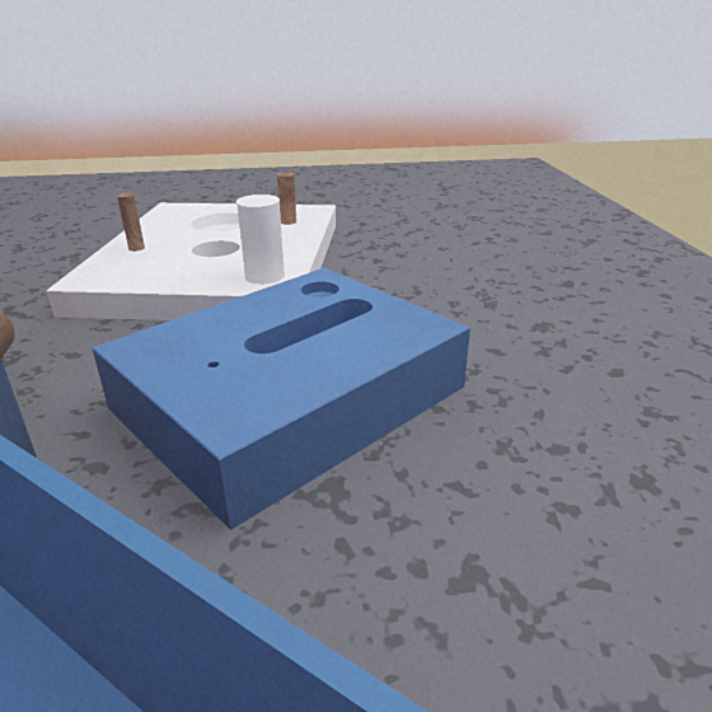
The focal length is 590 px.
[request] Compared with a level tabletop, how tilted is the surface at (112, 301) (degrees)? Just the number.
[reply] 90
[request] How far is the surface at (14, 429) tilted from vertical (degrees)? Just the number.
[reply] 0
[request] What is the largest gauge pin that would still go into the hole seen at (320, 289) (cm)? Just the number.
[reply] 2
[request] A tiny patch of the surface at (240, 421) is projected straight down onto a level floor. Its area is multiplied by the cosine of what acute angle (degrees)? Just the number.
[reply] 0
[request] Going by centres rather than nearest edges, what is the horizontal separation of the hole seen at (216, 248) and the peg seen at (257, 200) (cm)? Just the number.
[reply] 6
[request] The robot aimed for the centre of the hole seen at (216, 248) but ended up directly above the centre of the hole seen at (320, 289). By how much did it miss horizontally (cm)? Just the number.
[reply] 13
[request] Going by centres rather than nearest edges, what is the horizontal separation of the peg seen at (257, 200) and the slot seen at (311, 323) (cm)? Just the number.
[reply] 10
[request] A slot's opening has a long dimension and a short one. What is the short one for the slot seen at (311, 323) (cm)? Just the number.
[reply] 2
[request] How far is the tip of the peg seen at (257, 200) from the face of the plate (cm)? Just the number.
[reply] 5
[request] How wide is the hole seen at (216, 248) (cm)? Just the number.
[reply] 3
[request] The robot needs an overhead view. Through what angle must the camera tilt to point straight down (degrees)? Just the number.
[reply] 60
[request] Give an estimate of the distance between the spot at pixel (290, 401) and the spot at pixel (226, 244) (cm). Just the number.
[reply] 23
